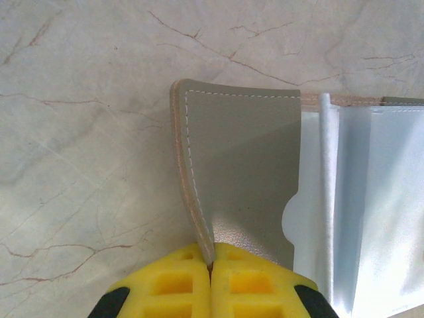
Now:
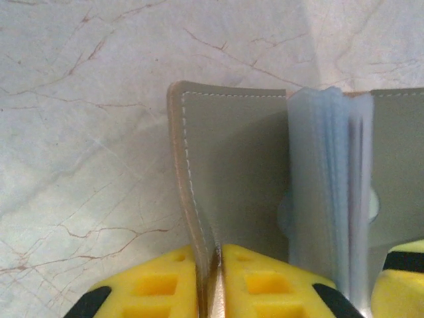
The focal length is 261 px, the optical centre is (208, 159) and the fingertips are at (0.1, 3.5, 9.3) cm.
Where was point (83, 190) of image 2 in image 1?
[26, 202]
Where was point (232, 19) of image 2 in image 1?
[208, 2]
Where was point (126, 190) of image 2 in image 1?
[81, 201]
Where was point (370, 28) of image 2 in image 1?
[364, 17]
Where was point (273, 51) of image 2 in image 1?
[255, 41]
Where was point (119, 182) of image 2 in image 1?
[72, 192]
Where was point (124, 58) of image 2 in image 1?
[76, 45]
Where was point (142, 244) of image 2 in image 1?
[100, 263]
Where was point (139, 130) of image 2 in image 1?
[95, 132]
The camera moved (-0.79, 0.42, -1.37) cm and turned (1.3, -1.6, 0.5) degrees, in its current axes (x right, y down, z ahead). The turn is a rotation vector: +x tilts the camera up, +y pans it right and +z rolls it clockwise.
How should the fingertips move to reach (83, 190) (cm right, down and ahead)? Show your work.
Same point in image 1: (26, 202)
Lens distortion: small
With the camera's turn undone = (26, 202) rotated by (-1.3, 1.6, -0.5) degrees = (36, 209)
Parallax in x = 36 - 83 = -47 px
Pixels from centre = 36 - 208 = -172 px
Depth = (focal length · move right - pixels from centre · move ahead) / parallax = (261 · (-0.79) - (-172) · (-1.37)) / (-47) = (-206.19 - 235.64) / (-47) = -441.83 / (-47) = 9.4 cm
Right of the camera = (x - centre x) · depth / focal length = (83 - 208) · 9.4 / 261 = -4.5 cm
Down from the camera = (y - centre y) · depth / focal length = (190 - 159) · 9.4 / 261 = 1.1 cm
Offset = (right, down, depth) - fingertips = (-4.5, 1.1, 9.4) - (0.1, 3.5, 9.3) = (-4.6, -2.4, 0.1) cm
Would closing now pinch that exact spot? no
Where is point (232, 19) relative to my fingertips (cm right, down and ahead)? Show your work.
Same point in image 1: (208, 2)
Lens distortion: small
With the camera's turn undone = (208, 2) rotated by (-1.3, 1.6, -0.5) degrees = (214, 10)
Parallax in x = 214 - 232 = -18 px
Pixels from centre = 214 - 208 = 6 px
Depth = (focal length · move right - pixels from centre · move ahead) / parallax = (261 · (-0.79) - 6 · (-1.37)) / (-18) = (-206.19 - (-8.22)) / (-18) = -197.97 / (-18) = 11.0 cm
Right of the camera = (x - centre x) · depth / focal length = (232 - 208) · 11.0 / 261 = 1.0 cm
Down from the camera = (y - centre y) · depth / focal length = (19 - 159) · 11.0 / 261 = -5.9 cm
Offset = (right, down, depth) - fingertips = (1.0, -5.9, 11.0) - (0.1, 3.5, 9.3) = (0.9, -9.4, 1.7) cm
Would closing now pinch that exact spot? no
